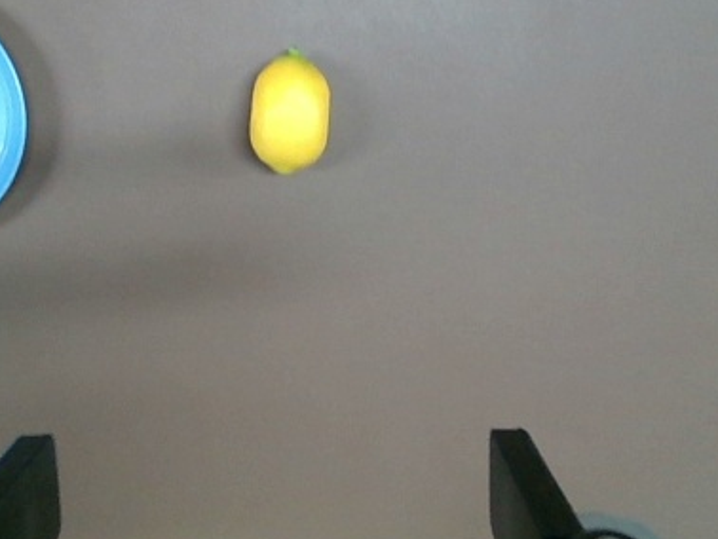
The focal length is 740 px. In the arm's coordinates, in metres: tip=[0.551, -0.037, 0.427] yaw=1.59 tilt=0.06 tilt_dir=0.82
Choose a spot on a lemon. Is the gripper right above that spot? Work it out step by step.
Lemon: pixel (291, 95)
Going straight down, the gripper lands at: (282, 173)
Offset right in the picture ≈ 0.008 m
Offset up in the picture ≈ 0.059 m
Picture right, in the arm's axes = (cos(yaw), sin(yaw)) = (cos(1.59), sin(1.59)) = (-0.019, 1.000)
Picture up, in the arm's axes = (-sin(yaw), cos(yaw)) = (-1.000, -0.019)
Move = offset right × picture right + offset up × picture up = 0.008 × (-0.019, 1.000) + 0.059 × (-1.000, -0.019) = (-0.059, 0.007) m
Goal = tip + move = (0.551, -0.037) + (-0.059, 0.007) = (0.492, -0.030) m
Length of the move = √((-0.059)² + 0.007²) = 0.059 m
Lined up (within 0.02 m)? 0.059 ≥ 0.02, so no
